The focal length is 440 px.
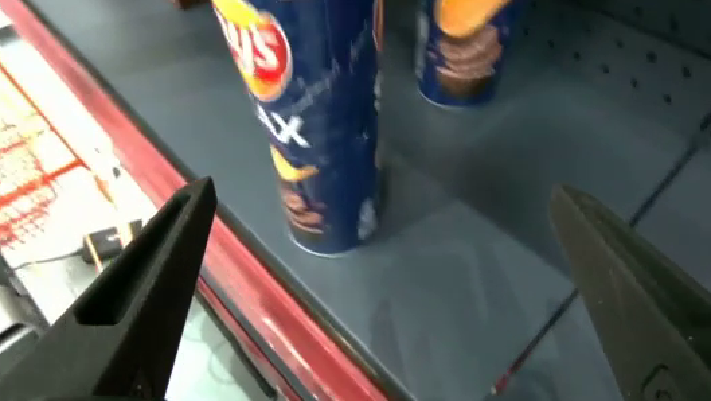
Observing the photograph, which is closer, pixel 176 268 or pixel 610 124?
pixel 176 268

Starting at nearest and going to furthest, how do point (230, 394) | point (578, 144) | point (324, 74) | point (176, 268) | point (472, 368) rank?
point (176, 268)
point (324, 74)
point (472, 368)
point (578, 144)
point (230, 394)

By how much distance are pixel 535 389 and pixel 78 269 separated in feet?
4.397

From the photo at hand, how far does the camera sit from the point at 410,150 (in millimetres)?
345

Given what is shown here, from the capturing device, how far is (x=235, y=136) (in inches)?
14.29

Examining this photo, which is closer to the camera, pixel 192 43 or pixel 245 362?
pixel 192 43

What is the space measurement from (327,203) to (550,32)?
0.271 m

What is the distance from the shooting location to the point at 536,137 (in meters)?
0.345

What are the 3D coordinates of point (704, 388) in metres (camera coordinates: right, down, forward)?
(0.055, 0.029, 0.068)

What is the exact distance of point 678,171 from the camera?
12.73 inches

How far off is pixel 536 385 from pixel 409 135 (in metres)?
0.199

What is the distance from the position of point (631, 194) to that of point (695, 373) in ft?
0.930

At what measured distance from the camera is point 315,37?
16.2 cm

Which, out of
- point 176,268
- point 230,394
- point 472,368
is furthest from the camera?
point 230,394

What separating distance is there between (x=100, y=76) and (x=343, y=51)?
349 millimetres

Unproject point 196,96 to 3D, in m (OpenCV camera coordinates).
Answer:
(-0.140, -0.092, 0.393)

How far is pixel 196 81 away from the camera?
0.404 meters

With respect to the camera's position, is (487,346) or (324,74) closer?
(324,74)

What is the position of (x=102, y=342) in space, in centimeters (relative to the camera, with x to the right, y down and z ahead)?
(-4.1, 2.3, 7.2)

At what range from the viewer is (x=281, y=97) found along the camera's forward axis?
0.609ft

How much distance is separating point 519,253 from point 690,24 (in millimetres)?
202

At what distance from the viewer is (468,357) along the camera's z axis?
25.4 centimetres

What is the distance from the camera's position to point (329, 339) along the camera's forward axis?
0.870 ft
